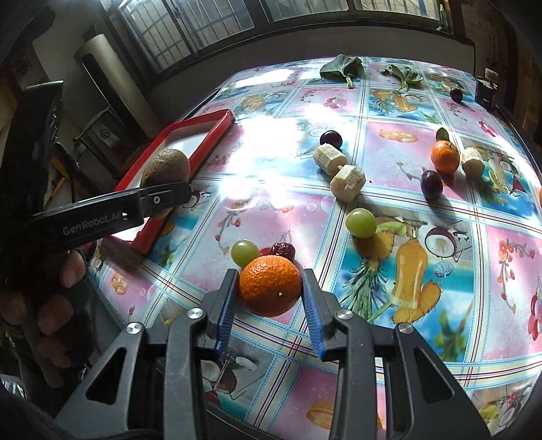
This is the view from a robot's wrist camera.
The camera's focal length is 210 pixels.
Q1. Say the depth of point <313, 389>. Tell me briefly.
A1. In this image, the depth of point <313, 389> is roughly 10.6cm.

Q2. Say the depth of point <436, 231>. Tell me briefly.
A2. In this image, the depth of point <436, 231> is roughly 14.0cm.

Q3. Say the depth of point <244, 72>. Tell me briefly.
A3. In this image, the depth of point <244, 72> is roughly 58.7cm.

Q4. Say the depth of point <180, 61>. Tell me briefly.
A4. In this image, the depth of point <180, 61> is roughly 133.4cm.

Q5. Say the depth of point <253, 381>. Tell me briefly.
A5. In this image, the depth of point <253, 381> is roughly 12.0cm.

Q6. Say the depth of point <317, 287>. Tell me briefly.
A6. In this image, the depth of point <317, 287> is roughly 9.6cm.

